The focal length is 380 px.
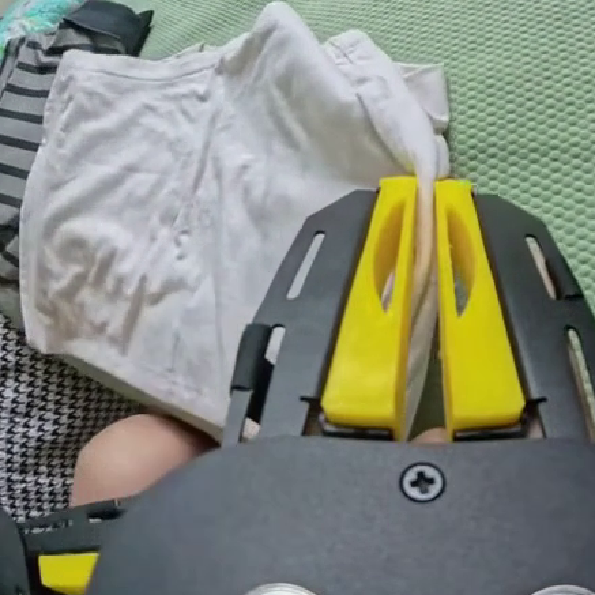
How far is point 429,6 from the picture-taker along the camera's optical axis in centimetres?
25.4

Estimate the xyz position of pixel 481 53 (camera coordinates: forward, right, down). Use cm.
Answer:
(22.1, 13.1, -18.2)

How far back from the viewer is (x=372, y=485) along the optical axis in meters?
0.055

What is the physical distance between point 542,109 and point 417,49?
12.4 centimetres

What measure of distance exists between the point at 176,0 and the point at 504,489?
772mm

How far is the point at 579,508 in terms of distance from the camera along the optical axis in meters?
0.042

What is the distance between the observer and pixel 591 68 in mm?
171

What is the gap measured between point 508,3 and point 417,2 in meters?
0.090

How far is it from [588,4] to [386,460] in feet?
1.093

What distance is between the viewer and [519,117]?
0.204 metres

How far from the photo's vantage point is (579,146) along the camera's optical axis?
0.179 meters

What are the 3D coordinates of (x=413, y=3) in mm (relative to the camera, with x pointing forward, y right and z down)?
(265, 89, -265)

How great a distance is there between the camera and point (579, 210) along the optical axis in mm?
179

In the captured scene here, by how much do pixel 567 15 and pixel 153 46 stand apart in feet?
1.992

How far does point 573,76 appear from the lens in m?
0.179

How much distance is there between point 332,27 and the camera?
32.1 cm

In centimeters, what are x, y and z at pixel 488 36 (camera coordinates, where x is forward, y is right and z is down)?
(21.9, 13.8, -20.1)
